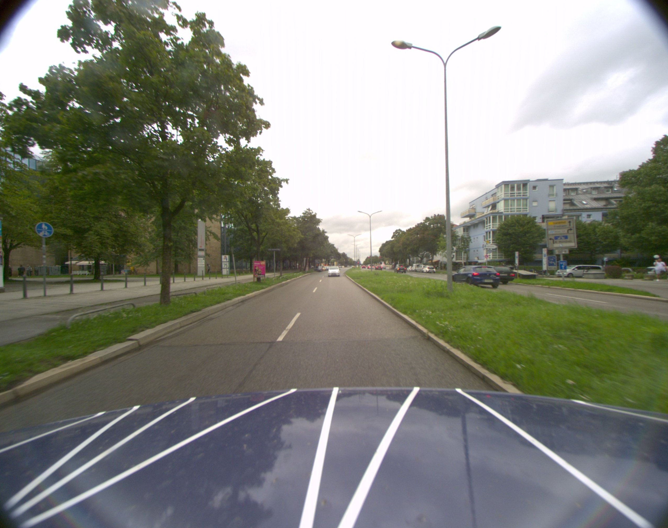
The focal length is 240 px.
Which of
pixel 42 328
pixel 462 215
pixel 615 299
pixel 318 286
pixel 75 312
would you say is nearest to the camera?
pixel 42 328

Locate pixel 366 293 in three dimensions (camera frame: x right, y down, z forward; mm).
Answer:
(1853, 1677, 13342)

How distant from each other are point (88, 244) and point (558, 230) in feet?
118

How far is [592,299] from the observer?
11.1 meters

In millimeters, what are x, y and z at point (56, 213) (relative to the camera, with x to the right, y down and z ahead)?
(-24248, -4412, 21224)

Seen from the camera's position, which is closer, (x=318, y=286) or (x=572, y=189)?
(x=318, y=286)

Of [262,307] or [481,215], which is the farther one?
[481,215]

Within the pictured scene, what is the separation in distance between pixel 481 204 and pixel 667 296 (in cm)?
4760

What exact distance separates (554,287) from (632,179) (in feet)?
80.8

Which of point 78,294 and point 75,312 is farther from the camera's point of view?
point 78,294

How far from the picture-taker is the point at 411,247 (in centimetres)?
6170

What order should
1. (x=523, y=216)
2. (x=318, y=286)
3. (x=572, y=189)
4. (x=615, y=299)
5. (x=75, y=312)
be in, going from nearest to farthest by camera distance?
(x=75, y=312) < (x=615, y=299) < (x=318, y=286) < (x=523, y=216) < (x=572, y=189)

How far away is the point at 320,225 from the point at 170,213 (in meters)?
43.1

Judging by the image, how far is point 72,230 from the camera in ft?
65.7

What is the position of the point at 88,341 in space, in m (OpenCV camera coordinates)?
(-5.34, 1.69, 5.21)

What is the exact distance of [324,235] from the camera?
51305 mm

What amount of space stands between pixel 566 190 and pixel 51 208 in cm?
7212

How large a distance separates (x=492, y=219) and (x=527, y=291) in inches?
1347

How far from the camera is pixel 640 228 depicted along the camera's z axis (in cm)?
2484

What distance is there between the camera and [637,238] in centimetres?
2465

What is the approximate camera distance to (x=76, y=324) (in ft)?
18.5

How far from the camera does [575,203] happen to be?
4306cm

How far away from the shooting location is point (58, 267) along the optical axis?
38356 millimetres
